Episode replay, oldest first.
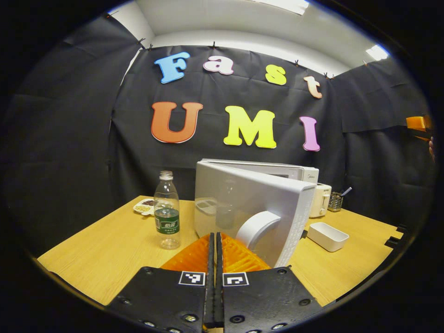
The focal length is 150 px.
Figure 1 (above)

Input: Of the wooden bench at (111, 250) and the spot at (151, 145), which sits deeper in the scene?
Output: The spot at (151, 145).
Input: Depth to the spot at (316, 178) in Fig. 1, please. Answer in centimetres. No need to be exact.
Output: Roughly 44 centimetres.
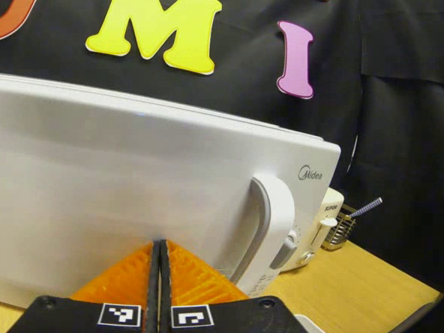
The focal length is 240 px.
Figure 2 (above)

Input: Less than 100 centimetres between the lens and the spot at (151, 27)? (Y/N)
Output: Y.
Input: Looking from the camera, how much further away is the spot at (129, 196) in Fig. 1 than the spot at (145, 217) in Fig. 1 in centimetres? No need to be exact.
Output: Roughly 31 centimetres.
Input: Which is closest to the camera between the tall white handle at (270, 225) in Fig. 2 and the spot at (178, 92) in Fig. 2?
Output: The tall white handle at (270, 225) in Fig. 2.
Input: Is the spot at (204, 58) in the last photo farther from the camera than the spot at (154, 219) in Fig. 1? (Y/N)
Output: Y.
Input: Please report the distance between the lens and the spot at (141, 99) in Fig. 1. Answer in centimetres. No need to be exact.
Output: Roughly 75 centimetres.
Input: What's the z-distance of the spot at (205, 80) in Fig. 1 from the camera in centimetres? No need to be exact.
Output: Roughly 84 centimetres.
